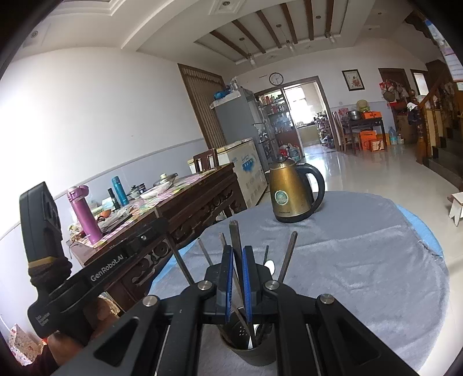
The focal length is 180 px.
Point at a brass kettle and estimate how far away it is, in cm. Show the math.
Location: (293, 202)
Endpoints: (295, 161), (300, 220)
Apparent size = sqrt((300 - 295)^2 + (220 - 161)^2) = 59 px
Physical size: about 20.3 cm
Distance = focal length * physical size / apparent size = 180 * 20.3 / 59 = 61.9 cm
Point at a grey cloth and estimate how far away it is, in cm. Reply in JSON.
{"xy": [357, 251], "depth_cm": 35.8}
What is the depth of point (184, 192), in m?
0.744
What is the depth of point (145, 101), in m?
1.679
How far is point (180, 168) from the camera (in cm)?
212.8
